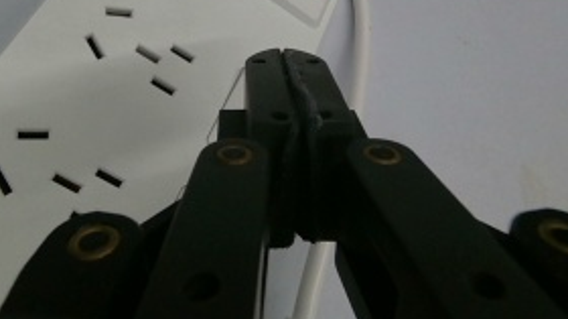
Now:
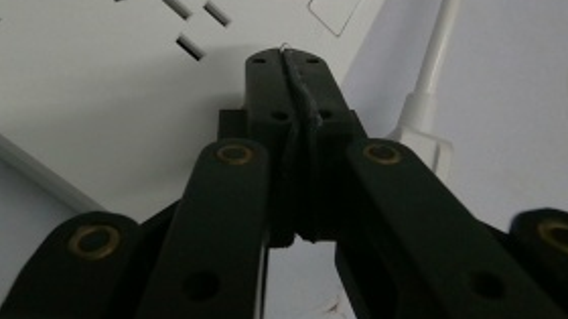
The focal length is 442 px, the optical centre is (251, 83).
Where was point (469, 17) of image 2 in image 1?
hidden
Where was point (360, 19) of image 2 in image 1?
hidden
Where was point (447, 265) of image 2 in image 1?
on the gripper
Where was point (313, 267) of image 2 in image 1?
out of view
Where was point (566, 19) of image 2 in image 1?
[515, 103]
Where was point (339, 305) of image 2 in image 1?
out of view
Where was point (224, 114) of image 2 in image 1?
on the gripper
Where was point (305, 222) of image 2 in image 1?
on the gripper
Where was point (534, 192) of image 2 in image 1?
out of view
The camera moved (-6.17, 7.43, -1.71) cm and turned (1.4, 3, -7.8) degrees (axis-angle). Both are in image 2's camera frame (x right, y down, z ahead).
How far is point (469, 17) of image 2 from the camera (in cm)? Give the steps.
In image 1: hidden, so can't triangulate
Estimated depth: about 21.6 cm
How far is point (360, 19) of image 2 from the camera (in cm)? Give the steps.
In image 1: hidden, so can't triangulate
Estimated depth: about 14.3 cm
